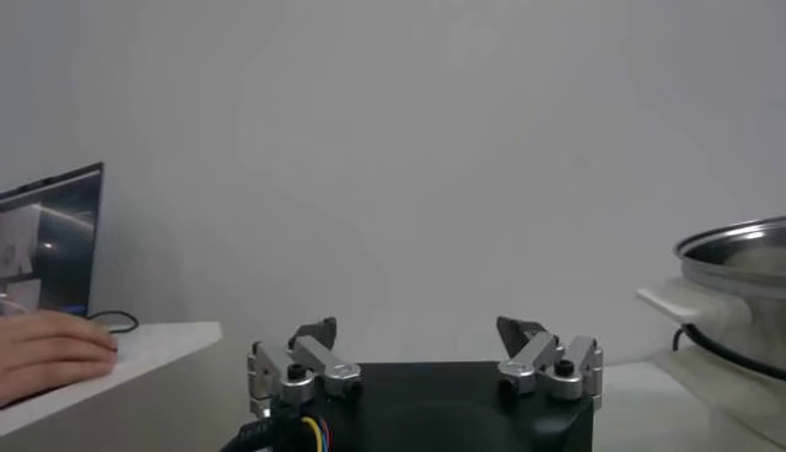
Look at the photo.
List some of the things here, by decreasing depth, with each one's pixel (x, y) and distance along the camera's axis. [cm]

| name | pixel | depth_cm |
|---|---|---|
| black laptop | [48, 226] | 64.8 |
| white electric cooking pot | [730, 296] | 28.7 |

